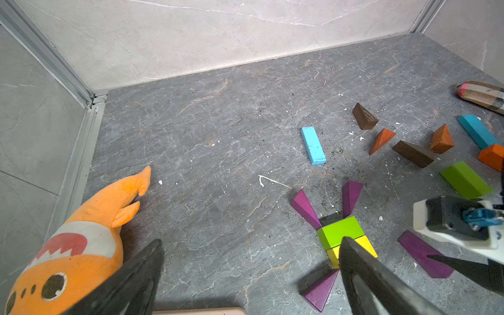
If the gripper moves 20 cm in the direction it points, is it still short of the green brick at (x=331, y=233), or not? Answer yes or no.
no

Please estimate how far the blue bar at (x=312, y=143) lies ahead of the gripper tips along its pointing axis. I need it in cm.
28.5

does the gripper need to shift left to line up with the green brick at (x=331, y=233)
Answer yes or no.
no

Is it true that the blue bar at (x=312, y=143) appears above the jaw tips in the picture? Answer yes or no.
yes

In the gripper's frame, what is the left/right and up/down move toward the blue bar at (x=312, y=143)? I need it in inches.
5.2 right, 2.8 down

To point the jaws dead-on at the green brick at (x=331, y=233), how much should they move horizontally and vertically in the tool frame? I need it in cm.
12.6 right, 14.4 down

